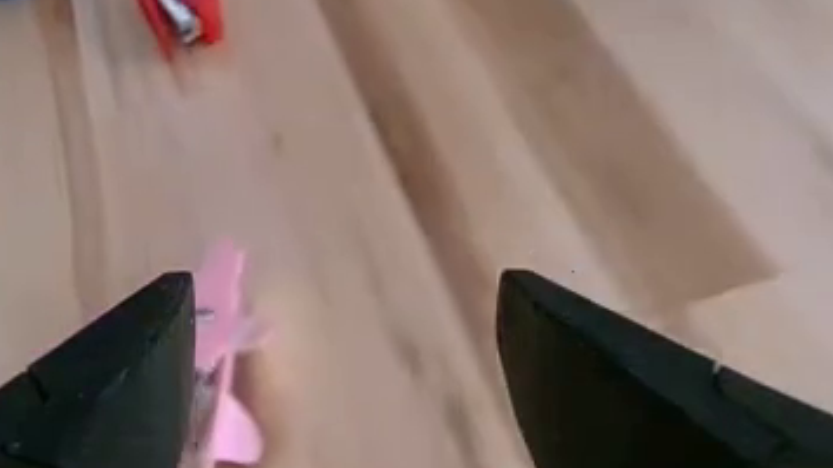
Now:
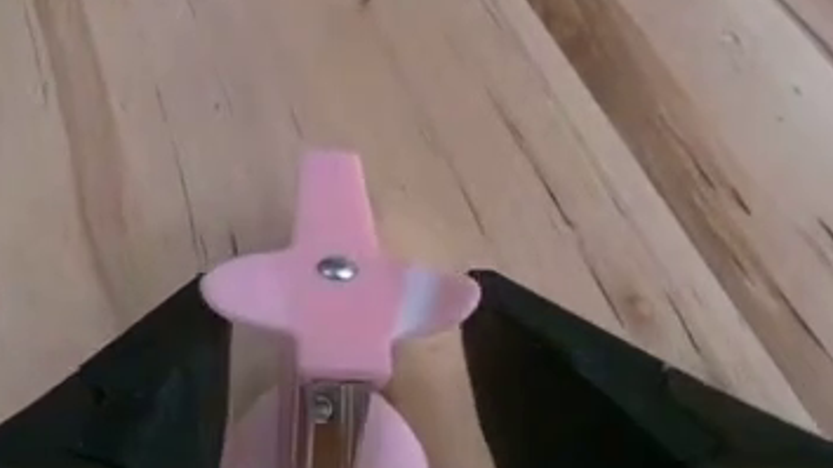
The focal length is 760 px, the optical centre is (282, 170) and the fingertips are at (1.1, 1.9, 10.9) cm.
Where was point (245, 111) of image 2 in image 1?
[188, 214]
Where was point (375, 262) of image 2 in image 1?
[233, 302]
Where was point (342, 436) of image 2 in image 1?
[209, 413]
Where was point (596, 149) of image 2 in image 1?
[406, 247]
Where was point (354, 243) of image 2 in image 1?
[226, 293]
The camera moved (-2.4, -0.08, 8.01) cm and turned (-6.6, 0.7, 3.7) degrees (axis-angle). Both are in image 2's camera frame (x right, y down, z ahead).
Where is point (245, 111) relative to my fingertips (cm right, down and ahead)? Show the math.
Same point in image 1: (188, 214)
Lens distortion: small
Corrected for the turn = (188, 214) rotated by (6.6, -0.7, -3.7) degrees = (179, 133)
Shift in x = 179 - 245 = -66 px
Pixels from centre = 179 - 282 = -103 px
Depth = (focal length * move right - pixels from centre * move ahead) / shift = (760 * (-2.4) - (-103) * 8.01) / (-66) = (-1824 - (-825.03)) / (-66) = -998.97 / (-66) = 15.1 cm
Right of the camera = (x - centre x) * depth / focal length = (245 - 282) * 15.1 / 760 = -0.7 cm
Down from the camera = (y - centre y) * depth / focal length = (111 - 170) * 15.1 / 760 = -1.2 cm
From the fingertips = (right, down, depth) - fingertips = (-0.7, -1.2, 15.1) - (1.1, 1.9, 10.9) = (-1.8, -3.1, 4.2) cm
Is that point where the fingertips would close? no
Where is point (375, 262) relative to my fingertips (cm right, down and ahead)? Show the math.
Same point in image 1: (233, 302)
Lens distortion: small
Corrected for the turn = (233, 302) rotated by (6.6, -0.7, -3.7) degrees = (230, 216)
Shift in x = 230 - 375 = -145 px
Pixels from centre = 230 - 282 = -52 px
Depth = (focal length * move right - pixels from centre * move ahead) / shift = (760 * (-2.4) - (-52) * 8.01) / (-145) = (-1824 - (-416.52)) / (-145) = -1407.48 / (-145) = 9.7 cm
Right of the camera = (x - centre x) * depth / focal length = (375 - 282) * 9.7 / 760 = 1.2 cm
Down from the camera = (y - centre y) * depth / focal length = (262 - 170) * 9.7 / 760 = 1.2 cm
From the fingertips = (right, down, depth) - fingertips = (1.2, 1.2, 9.7) - (1.1, 1.9, 10.9) = (0.1, -0.7, -1.2) cm
Is that point where the fingertips would close? maybe
